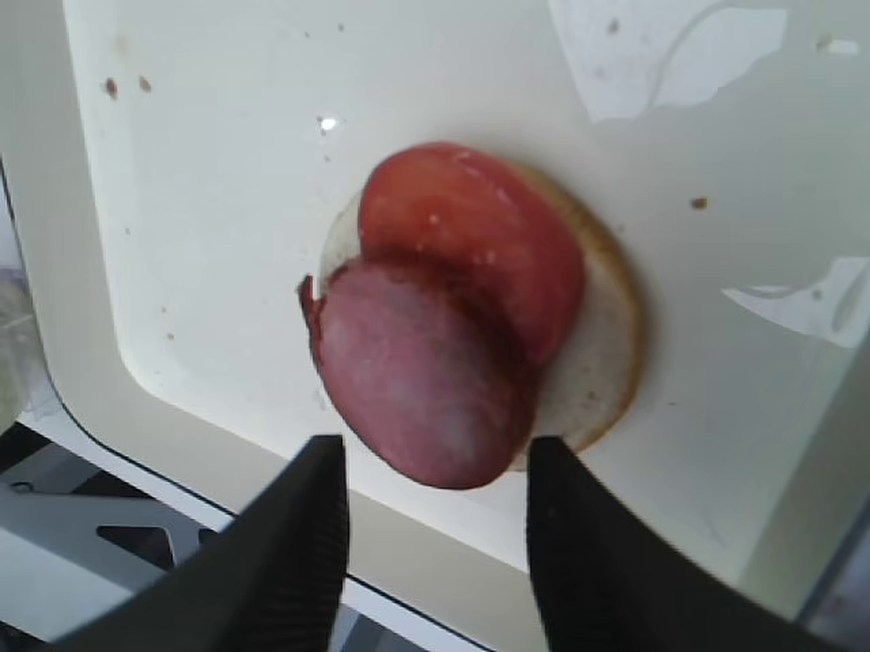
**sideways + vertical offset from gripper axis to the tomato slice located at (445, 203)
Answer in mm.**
right 2 / up 43

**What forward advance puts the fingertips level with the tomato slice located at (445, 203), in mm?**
38

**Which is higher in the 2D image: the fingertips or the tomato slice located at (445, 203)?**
the tomato slice located at (445, 203)

